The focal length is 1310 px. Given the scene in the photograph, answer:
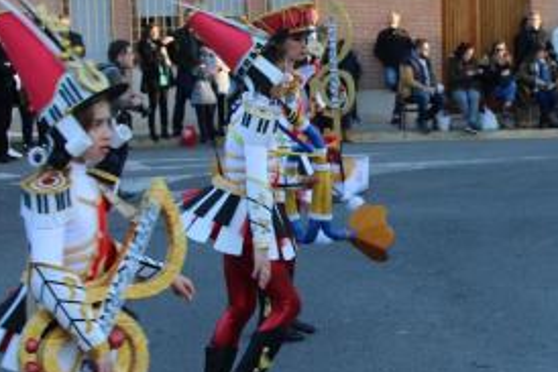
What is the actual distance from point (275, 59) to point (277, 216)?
744 millimetres

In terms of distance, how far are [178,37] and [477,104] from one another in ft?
15.6

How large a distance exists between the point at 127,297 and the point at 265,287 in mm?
1521

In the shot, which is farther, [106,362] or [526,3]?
[526,3]

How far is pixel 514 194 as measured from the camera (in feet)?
43.0

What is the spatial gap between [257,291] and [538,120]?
15.6 m

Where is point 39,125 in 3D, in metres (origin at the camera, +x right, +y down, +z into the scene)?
(-0.81, -0.21, 4.51)

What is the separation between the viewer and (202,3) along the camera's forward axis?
22712mm

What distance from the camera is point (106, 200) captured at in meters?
4.58

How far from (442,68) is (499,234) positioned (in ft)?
40.1

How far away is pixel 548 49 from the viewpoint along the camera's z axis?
70.1ft

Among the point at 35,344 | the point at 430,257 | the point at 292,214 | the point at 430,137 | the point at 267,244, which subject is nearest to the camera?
the point at 35,344

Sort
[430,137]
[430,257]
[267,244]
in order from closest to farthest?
[267,244] < [430,257] < [430,137]

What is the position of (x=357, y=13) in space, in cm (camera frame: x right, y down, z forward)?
(136, -300, 2266)

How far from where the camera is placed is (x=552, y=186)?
1367 centimetres

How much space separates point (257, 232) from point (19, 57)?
1.55 metres

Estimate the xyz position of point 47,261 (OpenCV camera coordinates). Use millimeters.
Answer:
(-738, 242, 4247)

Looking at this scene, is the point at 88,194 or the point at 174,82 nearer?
the point at 88,194

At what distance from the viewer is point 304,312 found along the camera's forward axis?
26.9ft

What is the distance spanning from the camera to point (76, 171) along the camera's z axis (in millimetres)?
4434

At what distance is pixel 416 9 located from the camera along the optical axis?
2251 centimetres

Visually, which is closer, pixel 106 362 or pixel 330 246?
pixel 106 362

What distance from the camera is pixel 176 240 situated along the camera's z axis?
4589 millimetres
